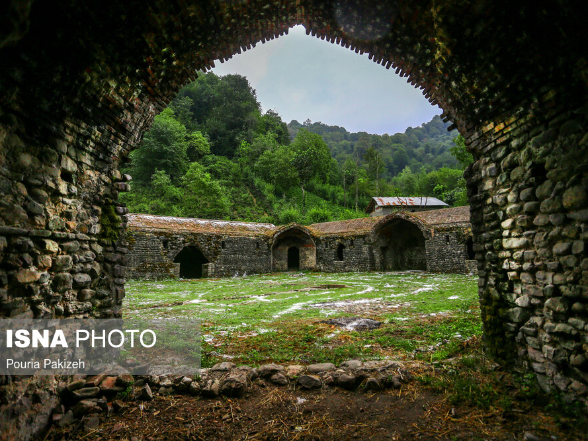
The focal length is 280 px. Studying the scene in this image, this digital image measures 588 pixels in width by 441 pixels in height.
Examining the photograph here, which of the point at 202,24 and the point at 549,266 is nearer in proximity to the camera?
the point at 549,266

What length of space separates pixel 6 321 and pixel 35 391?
2.47ft

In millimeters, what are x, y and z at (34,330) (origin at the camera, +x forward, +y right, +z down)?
(3004, -2669, 1139)

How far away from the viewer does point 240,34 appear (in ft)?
15.0

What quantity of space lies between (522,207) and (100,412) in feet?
17.4

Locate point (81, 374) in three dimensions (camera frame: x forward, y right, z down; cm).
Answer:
(350, -257, 186)

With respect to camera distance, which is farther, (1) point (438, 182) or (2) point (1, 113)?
(1) point (438, 182)

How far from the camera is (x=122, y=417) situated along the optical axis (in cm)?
303

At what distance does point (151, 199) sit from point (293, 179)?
2026 centimetres

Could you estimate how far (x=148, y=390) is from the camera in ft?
11.1

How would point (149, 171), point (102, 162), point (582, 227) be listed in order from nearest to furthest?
point (582, 227) → point (102, 162) → point (149, 171)

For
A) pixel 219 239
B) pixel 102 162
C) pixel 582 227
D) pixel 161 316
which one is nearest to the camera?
pixel 582 227

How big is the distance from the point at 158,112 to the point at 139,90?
0.77 meters

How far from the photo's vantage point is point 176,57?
4.11 m

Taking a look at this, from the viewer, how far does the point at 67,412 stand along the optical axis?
10.0 ft

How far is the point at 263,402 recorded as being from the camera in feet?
10.6

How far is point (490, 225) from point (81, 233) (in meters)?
5.63

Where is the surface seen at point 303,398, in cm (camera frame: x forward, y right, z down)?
(331, 11, 207)

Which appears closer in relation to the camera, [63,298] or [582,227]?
[582,227]

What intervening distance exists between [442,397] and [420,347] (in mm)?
1554

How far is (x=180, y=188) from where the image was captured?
33345 millimetres

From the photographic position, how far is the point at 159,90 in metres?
4.36

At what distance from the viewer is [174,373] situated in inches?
152
